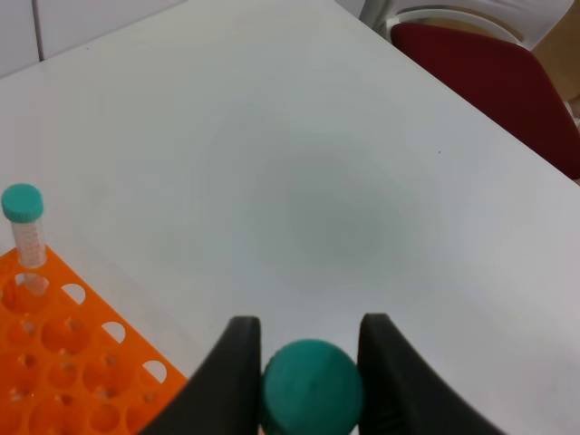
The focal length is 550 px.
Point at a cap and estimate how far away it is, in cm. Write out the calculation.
Location: (313, 396)
Edges: (262, 387), (362, 387)
Size in pixels = 362 - 262 = 100 px
Actual size ≈ 2.0 cm
Distance from the camera = focal length · actual size / size in pixels = 550 · 2.0 / 100 = 11.0 cm
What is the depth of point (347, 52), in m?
0.639
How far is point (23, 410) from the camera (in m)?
0.292
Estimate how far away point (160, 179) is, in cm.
46.1
